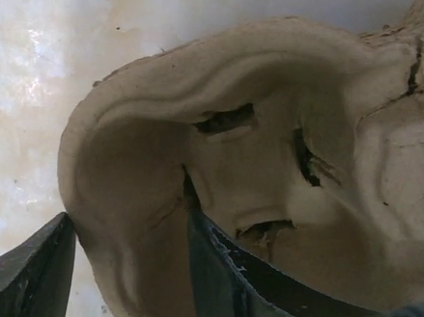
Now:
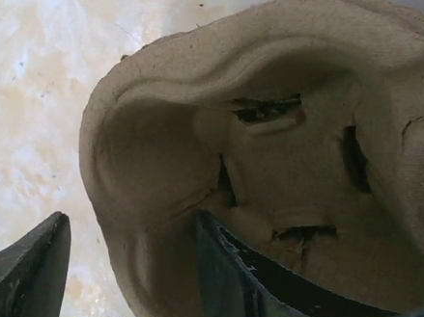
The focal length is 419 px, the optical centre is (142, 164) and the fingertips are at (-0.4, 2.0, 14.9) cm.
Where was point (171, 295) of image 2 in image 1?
[156, 304]
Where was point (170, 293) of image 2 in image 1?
[155, 302]
